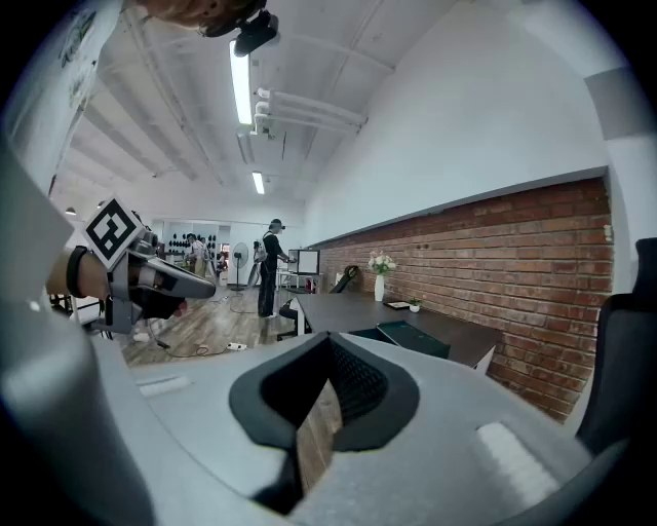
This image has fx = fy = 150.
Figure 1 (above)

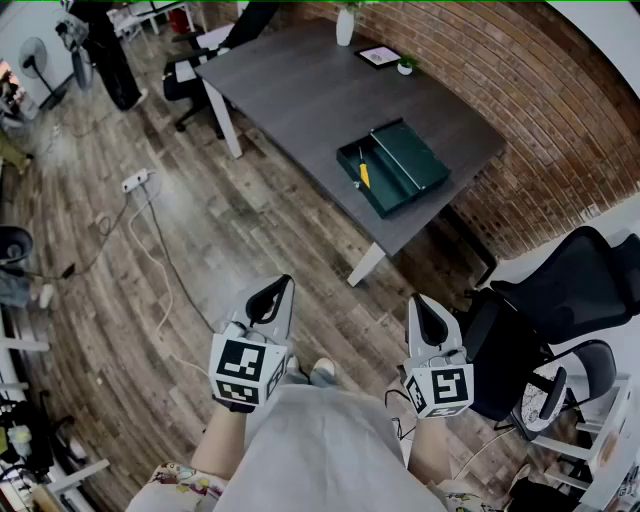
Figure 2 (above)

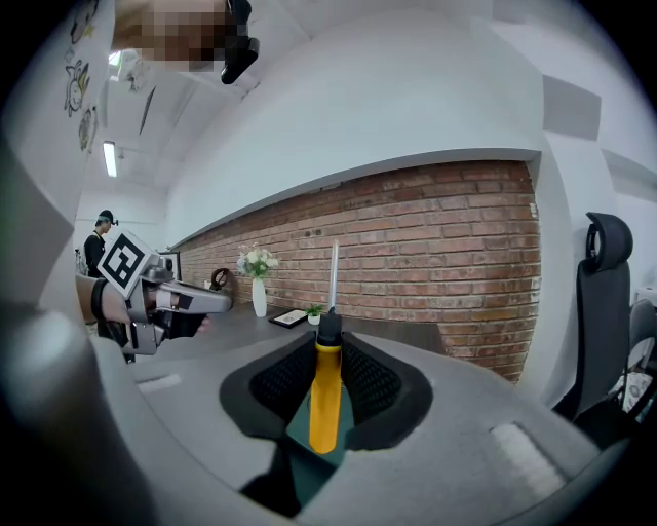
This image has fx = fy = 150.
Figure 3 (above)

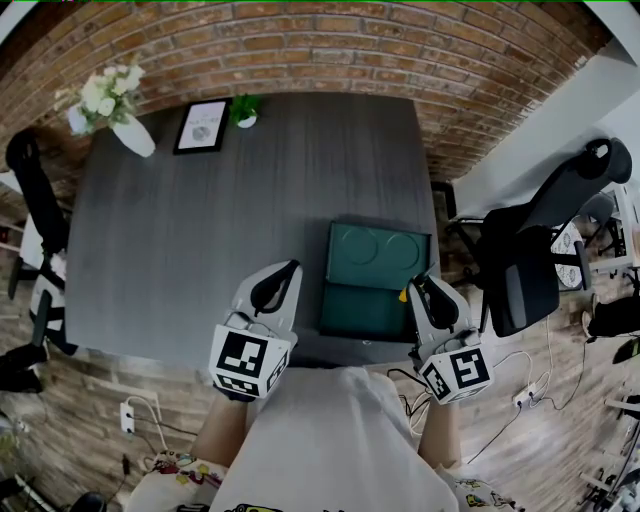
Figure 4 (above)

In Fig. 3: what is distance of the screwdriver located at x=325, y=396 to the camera ~9 cm
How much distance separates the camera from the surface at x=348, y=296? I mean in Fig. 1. ~134 cm
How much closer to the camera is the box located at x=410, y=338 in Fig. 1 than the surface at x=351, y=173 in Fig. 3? 16 cm
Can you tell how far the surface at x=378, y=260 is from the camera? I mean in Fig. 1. ~114 cm
